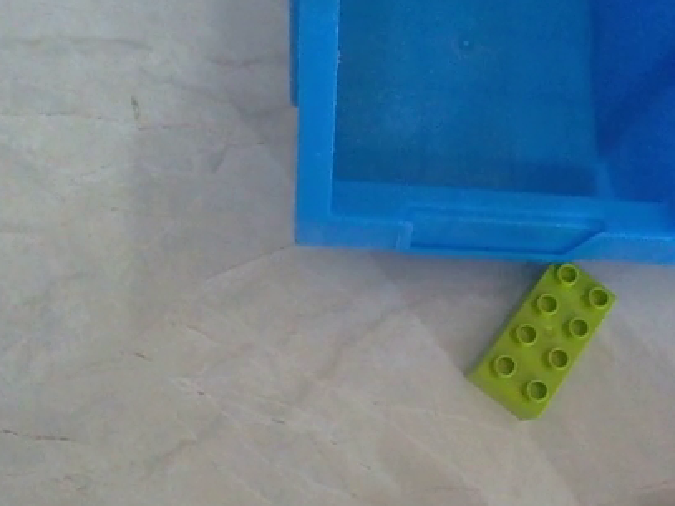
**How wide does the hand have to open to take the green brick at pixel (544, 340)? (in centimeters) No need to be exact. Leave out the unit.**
3

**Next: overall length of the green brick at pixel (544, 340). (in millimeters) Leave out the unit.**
66

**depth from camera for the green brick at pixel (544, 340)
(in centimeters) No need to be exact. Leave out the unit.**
26

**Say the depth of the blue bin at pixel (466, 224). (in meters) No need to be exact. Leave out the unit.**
0.23

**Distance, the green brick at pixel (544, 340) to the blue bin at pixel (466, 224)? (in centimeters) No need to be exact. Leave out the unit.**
6

